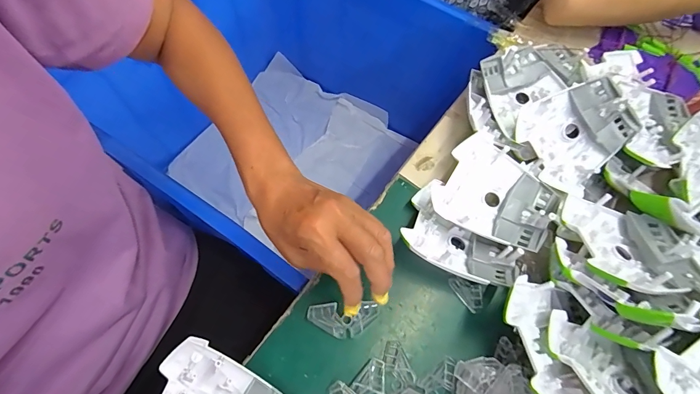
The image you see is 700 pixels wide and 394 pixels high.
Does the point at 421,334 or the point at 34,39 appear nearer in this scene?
the point at 34,39

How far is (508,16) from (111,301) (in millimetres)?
589

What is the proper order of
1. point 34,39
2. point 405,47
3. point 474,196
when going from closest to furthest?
point 34,39, point 474,196, point 405,47

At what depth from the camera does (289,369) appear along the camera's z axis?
0.30 m

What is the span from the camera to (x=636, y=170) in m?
0.38

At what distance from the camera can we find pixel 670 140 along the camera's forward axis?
1.224 feet

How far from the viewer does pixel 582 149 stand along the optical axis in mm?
376

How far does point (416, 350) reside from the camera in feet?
1.04

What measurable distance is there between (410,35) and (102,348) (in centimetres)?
64.1

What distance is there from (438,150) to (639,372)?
25.7 cm

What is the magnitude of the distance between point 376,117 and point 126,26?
0.63m

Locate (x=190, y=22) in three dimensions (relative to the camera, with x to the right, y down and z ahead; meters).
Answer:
(-0.154, -0.169, 0.345)

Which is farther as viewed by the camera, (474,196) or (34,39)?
(474,196)

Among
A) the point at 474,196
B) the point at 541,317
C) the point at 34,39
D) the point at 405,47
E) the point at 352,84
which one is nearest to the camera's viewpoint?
the point at 34,39

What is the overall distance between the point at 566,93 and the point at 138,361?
20.66 inches

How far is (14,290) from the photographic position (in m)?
0.24

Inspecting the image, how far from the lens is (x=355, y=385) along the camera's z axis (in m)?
0.30

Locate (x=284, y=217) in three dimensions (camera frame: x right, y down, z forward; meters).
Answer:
(-0.052, 0.016, 0.282)

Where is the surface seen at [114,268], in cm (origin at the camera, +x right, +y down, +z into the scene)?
(-22.4, 6.8, 33.9)

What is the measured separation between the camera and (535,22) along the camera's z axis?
19.42 inches

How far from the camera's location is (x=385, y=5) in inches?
24.60

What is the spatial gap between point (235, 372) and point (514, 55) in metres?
0.42

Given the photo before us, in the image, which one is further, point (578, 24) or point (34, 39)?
point (578, 24)
